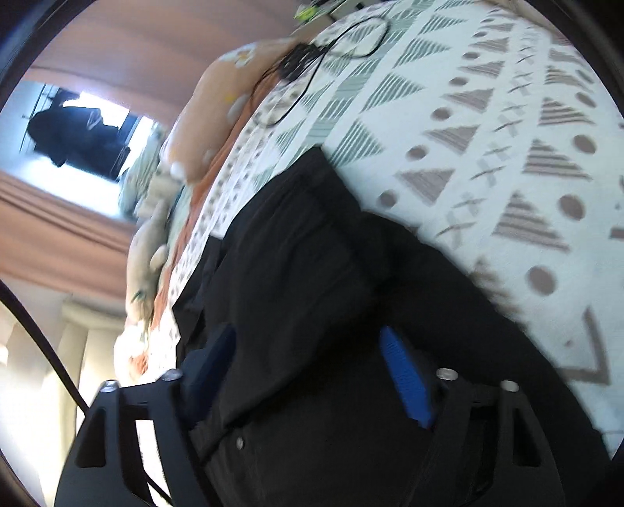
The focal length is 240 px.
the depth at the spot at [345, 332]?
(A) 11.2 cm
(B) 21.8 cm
A
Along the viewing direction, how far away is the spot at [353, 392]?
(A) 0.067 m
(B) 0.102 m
B
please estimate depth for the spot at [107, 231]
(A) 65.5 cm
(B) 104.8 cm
B
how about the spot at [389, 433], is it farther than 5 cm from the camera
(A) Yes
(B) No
A
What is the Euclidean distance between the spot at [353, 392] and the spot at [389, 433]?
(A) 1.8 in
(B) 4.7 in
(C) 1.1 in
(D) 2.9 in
C
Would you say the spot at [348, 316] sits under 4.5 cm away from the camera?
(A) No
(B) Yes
A
